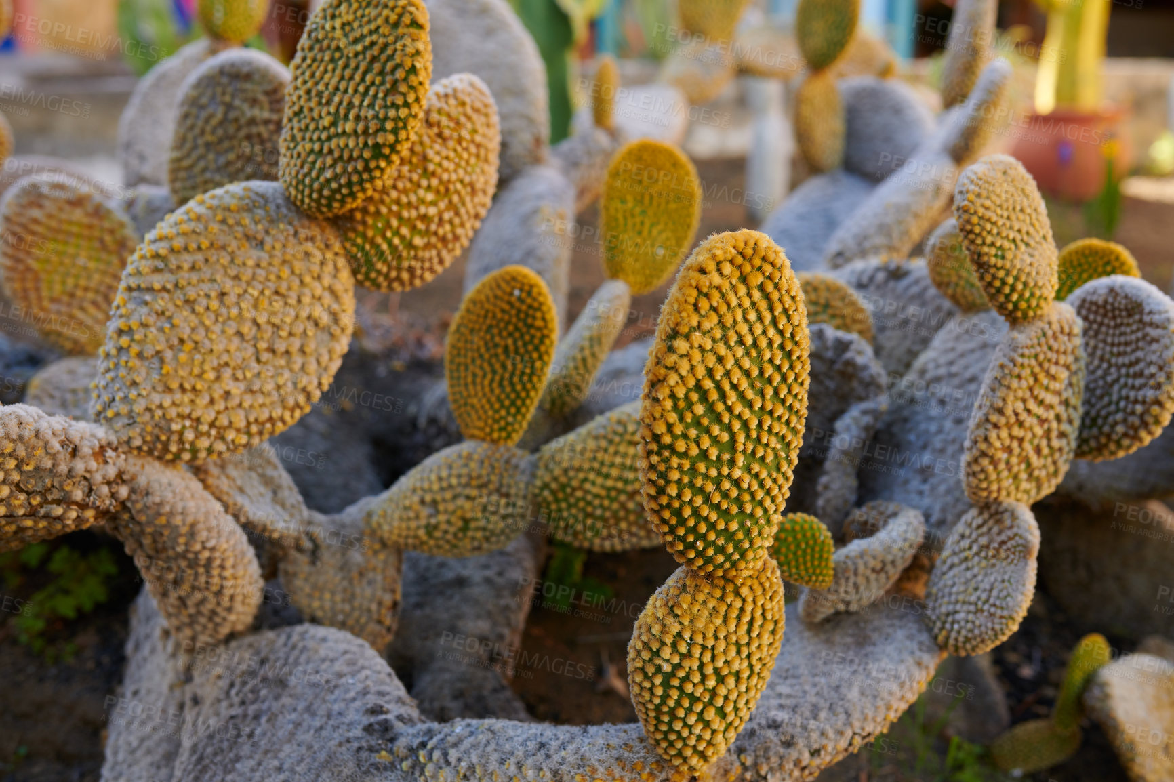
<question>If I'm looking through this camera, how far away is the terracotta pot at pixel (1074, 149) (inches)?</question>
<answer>100.8 inches</answer>
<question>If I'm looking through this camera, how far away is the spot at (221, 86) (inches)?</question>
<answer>39.6 inches</answer>
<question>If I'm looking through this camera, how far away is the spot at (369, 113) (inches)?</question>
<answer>32.0 inches</answer>
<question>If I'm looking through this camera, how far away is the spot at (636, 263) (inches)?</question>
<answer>43.1 inches</answer>
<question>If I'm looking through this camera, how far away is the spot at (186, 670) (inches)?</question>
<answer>37.8 inches</answer>
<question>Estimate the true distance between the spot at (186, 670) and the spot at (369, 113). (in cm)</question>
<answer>45.1 centimetres</answer>
